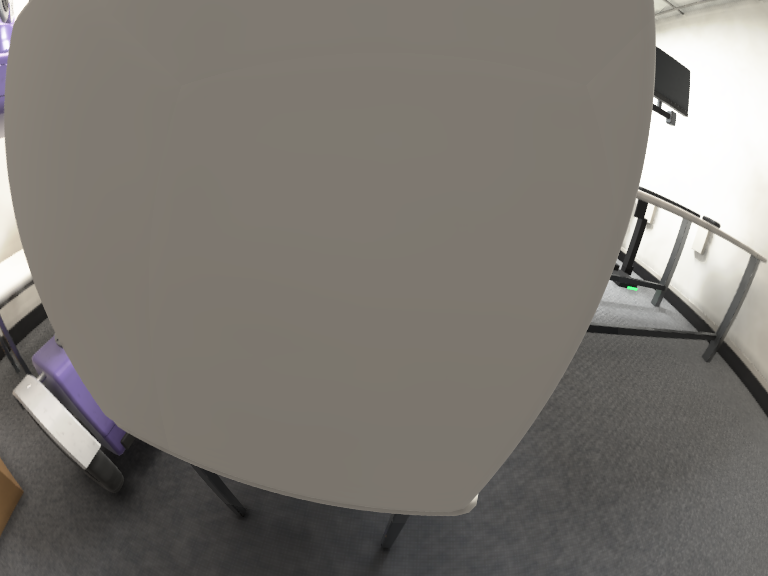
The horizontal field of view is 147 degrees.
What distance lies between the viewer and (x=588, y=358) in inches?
43.00

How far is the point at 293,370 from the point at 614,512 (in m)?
0.974

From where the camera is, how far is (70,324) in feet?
0.469

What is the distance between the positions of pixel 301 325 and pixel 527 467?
0.857m

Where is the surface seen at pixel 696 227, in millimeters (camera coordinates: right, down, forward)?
(2455, -475, 1393)

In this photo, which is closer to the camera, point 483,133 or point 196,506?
point 483,133

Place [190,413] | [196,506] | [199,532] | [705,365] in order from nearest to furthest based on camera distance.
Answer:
[190,413] → [199,532] → [196,506] → [705,365]

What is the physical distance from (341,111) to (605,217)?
0.302 feet

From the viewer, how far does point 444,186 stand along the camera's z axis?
0.084 metres

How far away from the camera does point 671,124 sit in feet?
3.486

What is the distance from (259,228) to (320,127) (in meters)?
0.040

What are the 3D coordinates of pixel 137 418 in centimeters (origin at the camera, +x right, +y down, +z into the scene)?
(-22.7, 12.0, 19.1)

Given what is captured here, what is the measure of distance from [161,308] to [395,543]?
682mm

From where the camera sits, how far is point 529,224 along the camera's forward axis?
0.283 feet

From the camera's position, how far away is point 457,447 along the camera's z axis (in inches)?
5.78

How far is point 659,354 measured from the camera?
1.109m

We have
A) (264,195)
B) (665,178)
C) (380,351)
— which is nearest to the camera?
(264,195)

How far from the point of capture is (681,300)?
5.056ft

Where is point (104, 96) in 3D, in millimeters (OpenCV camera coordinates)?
(-120, -82, 69)

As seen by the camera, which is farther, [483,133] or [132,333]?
[132,333]

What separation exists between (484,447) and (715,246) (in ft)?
8.610

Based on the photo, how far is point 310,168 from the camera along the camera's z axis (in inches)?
3.32

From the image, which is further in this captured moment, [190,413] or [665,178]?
[665,178]
